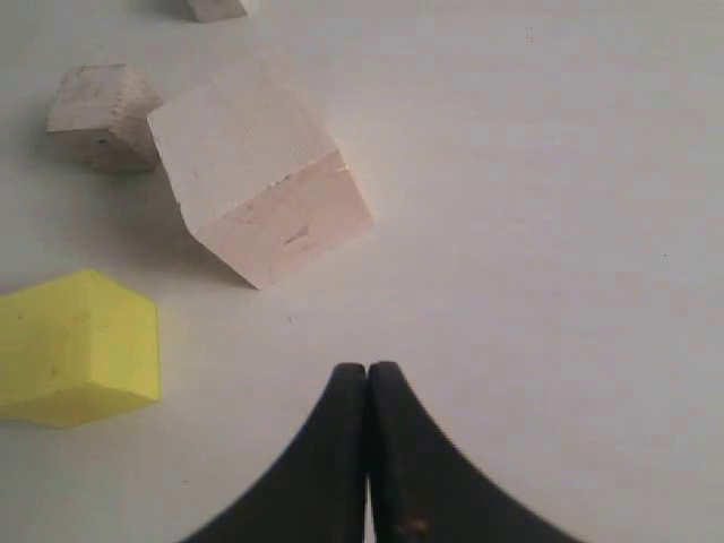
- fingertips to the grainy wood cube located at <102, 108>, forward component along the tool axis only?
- 23.3 centimeters.
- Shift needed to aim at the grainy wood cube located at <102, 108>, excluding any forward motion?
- Left by 14.8 centimeters / up by 3.7 centimeters.
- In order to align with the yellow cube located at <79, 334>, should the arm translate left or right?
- Left.
